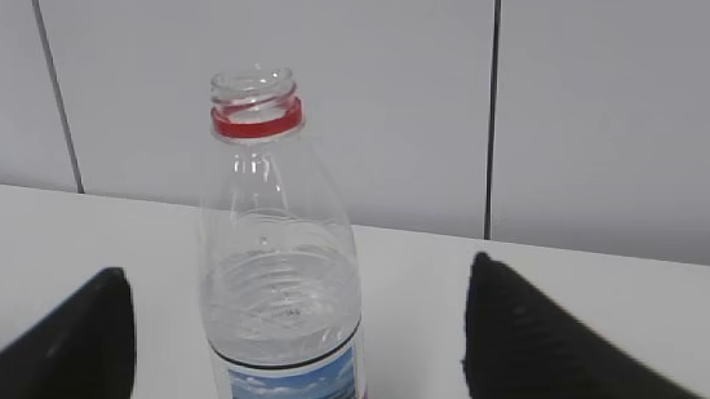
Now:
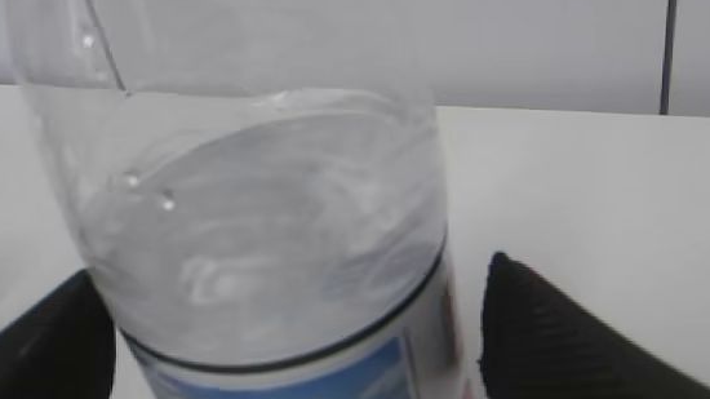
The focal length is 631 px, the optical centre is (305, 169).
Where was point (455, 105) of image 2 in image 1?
[358, 224]
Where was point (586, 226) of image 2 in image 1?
[441, 314]
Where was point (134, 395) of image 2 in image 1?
out of view
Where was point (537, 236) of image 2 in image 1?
[411, 320]
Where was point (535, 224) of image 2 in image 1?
[410, 312]
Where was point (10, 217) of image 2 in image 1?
[12, 296]
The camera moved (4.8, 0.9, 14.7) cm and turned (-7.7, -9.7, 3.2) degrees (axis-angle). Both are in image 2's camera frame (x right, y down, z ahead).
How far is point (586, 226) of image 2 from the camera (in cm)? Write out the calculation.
Match in image 1: (441, 314)
Lens distortion: small
With the camera's turn undone = (441, 314) rotated by (7.7, 9.7, -3.2) degrees = (560, 221)
Disparity in x = 560 - 586 = -26 px
Pixels from centre = 560 - 305 = 255 px
Depth = (focal length * move right - pixels from centre * move ahead) / disparity = (631 * 4.8 - 255 * 14.7) / (-26) = (3028.8 - 3748.5) / (-26) = -719.7 / (-26) = 27.7 cm
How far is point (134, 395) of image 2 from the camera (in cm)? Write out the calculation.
Match in image 1: out of view, so can't triangulate
Depth: about 25.7 cm
